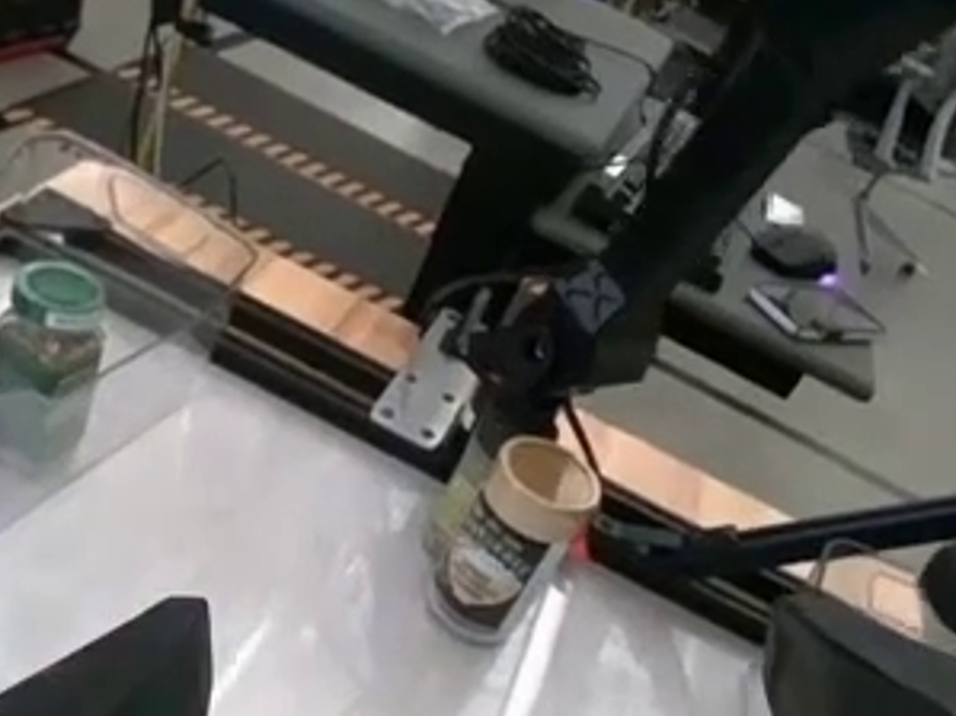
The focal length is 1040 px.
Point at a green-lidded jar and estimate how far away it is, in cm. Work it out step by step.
Location: (52, 324)
Endpoints: (25, 461), (65, 260)
Span in the image = √((65 − 25)² + (461 − 260)²) = 205 px
Physical span ≈ 10.6 cm
Distance from the camera = focal length × physical span / span in the image = 1040 × 10.6 / 205 = 53.8 cm
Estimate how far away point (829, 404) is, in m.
2.96
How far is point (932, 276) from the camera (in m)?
4.09
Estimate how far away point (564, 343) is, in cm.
61.8
